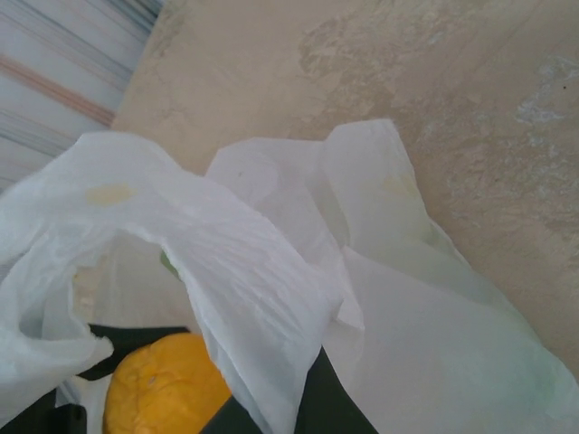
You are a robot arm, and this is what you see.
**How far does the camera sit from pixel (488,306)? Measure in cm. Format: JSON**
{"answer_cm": 25}

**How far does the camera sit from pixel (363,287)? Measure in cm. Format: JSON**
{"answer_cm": 30}

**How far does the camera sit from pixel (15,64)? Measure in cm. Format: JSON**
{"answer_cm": 64}

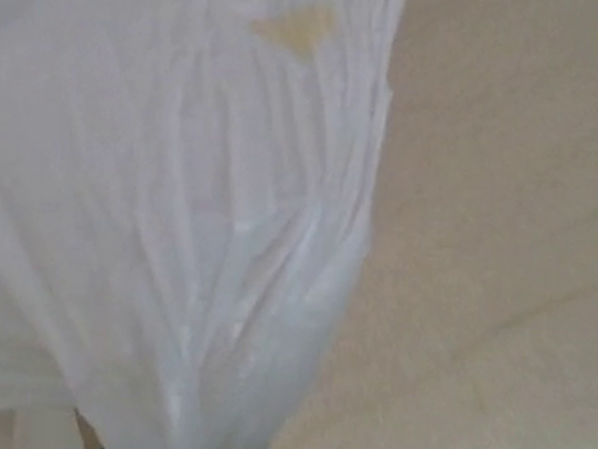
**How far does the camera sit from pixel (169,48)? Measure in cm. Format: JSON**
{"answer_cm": 17}

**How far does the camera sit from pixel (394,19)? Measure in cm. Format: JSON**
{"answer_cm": 18}

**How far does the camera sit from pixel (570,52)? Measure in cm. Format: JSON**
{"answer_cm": 19}

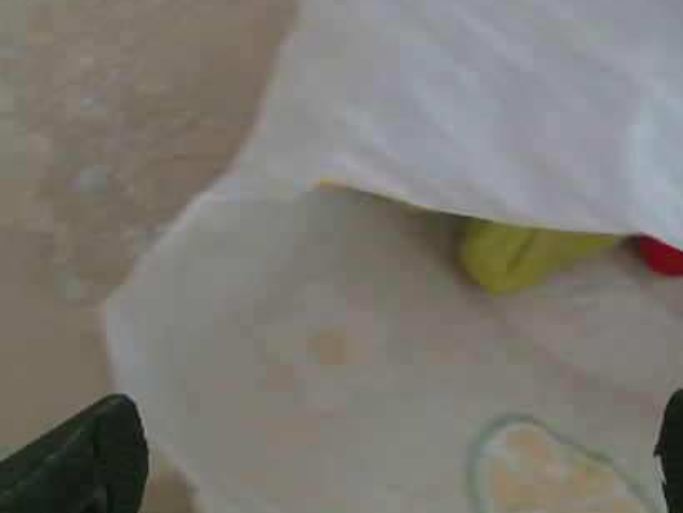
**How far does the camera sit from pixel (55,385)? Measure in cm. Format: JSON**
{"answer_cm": 21}

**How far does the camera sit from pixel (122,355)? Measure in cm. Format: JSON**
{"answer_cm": 22}

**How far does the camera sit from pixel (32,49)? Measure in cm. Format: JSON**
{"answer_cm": 24}

